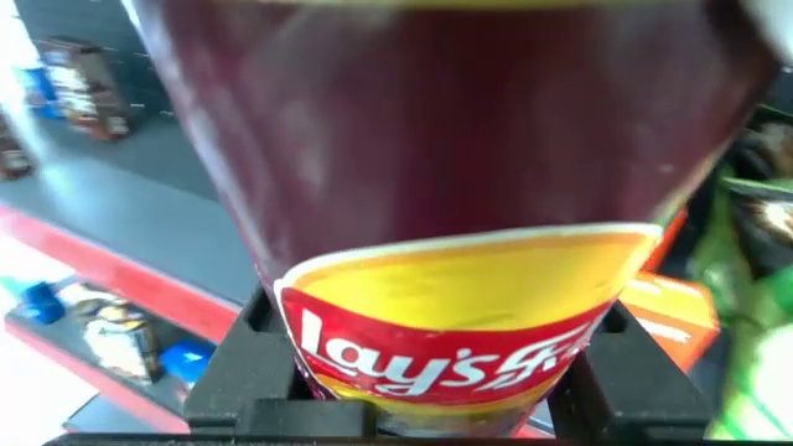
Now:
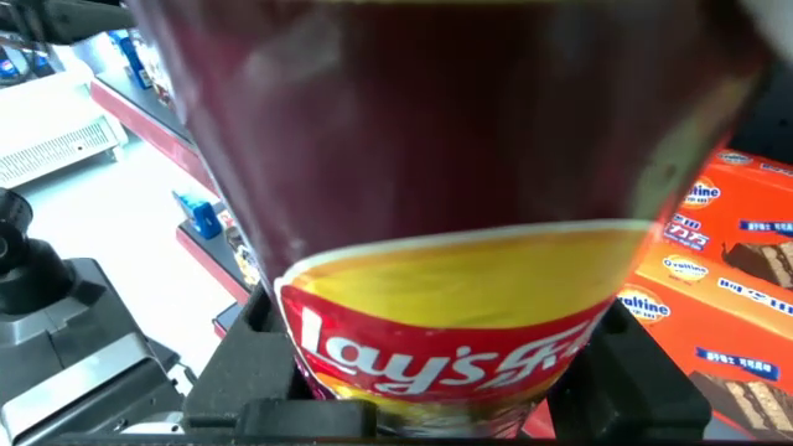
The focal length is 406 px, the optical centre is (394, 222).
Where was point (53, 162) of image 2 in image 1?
out of view
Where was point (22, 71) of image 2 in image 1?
out of view
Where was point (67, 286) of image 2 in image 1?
out of view
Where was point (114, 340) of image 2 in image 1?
out of view
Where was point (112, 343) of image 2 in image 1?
out of view
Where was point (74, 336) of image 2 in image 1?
out of view
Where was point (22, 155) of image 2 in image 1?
out of view
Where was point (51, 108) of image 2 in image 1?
out of view
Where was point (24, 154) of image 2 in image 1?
out of view
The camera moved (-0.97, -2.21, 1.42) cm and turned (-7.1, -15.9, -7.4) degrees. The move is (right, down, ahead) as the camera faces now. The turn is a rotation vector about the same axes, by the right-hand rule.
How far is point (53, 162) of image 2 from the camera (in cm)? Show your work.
In image 1: out of view, so can't triangulate
Estimated depth ≈ 196.3 cm
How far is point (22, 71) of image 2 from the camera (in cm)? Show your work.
In image 1: out of view, so can't triangulate
Estimated depth ≈ 178.3 cm
